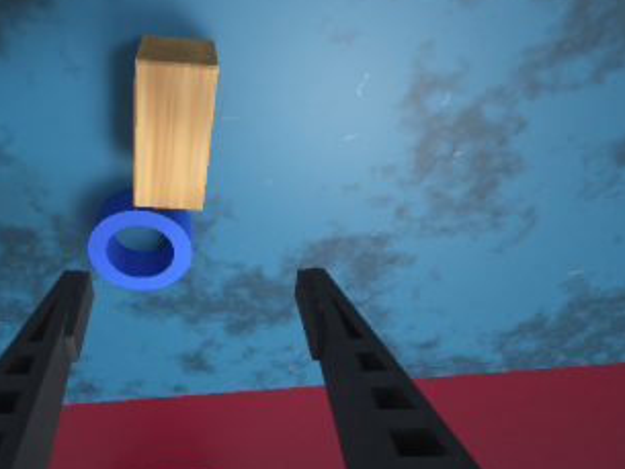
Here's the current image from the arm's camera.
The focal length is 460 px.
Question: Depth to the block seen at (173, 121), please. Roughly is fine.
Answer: Looks like 149 millimetres.

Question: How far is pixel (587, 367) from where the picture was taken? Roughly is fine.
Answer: That's 1772 millimetres.

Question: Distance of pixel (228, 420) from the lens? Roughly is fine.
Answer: Estimated at 1635 millimetres.

